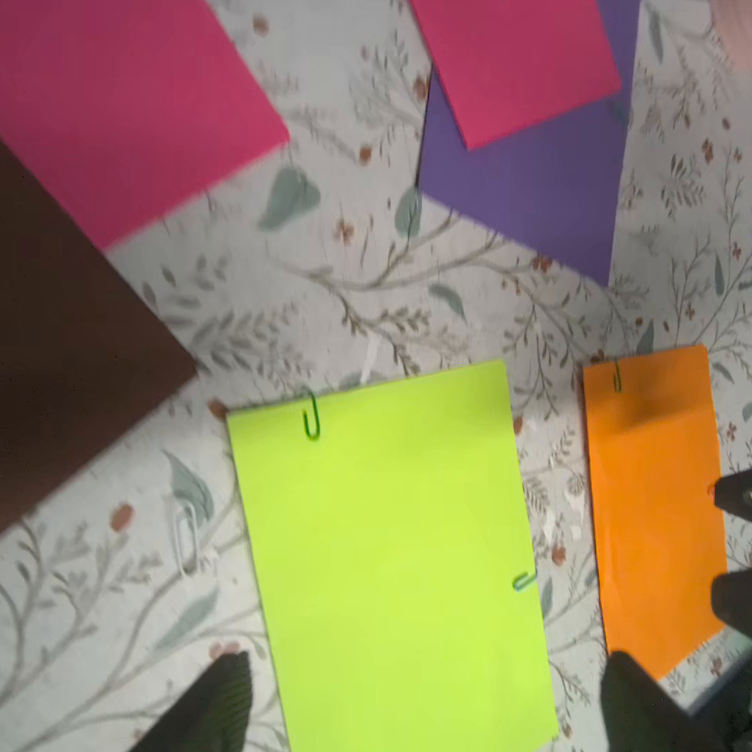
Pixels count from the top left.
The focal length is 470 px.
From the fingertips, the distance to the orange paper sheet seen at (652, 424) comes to 288 millimeters.
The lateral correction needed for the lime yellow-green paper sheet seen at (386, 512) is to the left.
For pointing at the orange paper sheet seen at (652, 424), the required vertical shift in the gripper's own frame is down.
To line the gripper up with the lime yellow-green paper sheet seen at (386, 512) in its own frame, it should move 16 millimeters to the left and 56 millimeters down.
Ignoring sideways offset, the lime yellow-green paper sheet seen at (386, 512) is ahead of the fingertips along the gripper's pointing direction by 119 millimeters.
